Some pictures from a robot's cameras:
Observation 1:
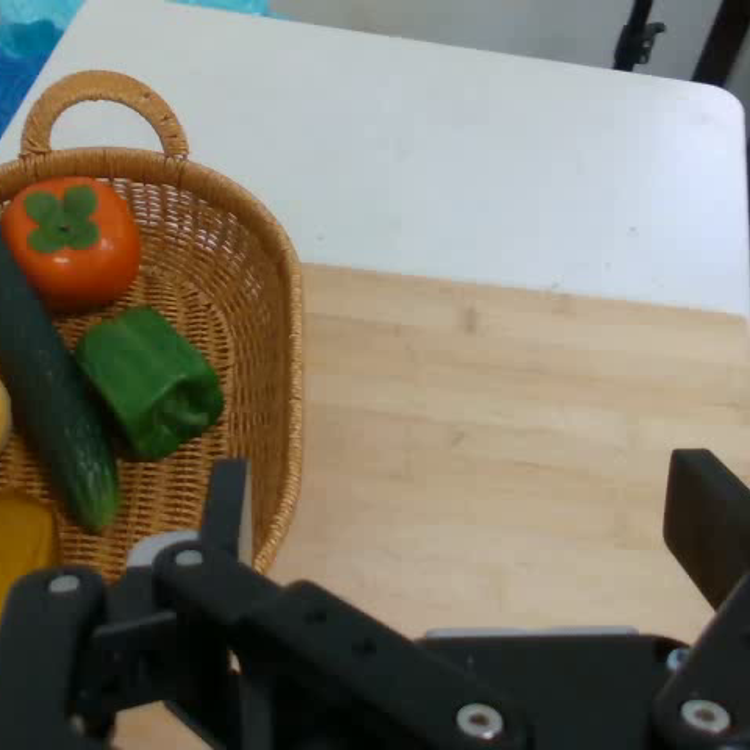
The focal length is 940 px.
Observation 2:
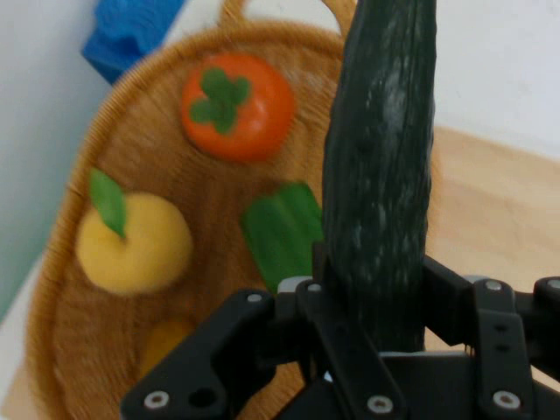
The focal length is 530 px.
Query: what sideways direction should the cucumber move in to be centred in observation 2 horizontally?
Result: left
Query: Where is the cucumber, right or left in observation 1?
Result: left
